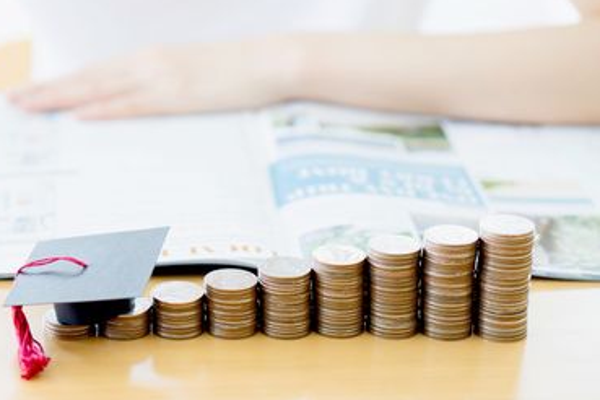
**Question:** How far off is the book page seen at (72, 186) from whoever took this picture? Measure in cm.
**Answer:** Close to 101.5 centimetres.

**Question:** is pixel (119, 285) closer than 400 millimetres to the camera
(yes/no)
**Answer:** No.

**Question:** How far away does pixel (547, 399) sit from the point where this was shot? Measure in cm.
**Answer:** It's 79.9 centimetres away.

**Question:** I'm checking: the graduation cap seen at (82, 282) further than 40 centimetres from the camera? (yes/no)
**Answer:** Yes.

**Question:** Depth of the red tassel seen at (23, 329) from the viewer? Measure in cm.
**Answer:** 83.6 centimetres or so.

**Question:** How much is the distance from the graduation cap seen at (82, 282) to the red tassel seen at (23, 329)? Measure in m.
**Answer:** About 0.035 metres.

